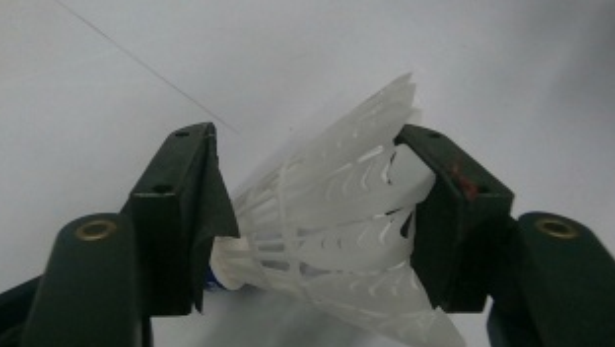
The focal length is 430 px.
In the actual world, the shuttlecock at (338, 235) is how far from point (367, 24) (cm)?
11 centimetres
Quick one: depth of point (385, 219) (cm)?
9 centimetres
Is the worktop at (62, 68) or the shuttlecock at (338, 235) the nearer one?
the shuttlecock
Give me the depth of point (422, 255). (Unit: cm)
9 centimetres
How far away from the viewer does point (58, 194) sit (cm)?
13 centimetres
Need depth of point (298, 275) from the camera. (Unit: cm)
10 centimetres
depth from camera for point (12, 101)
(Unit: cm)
14 centimetres
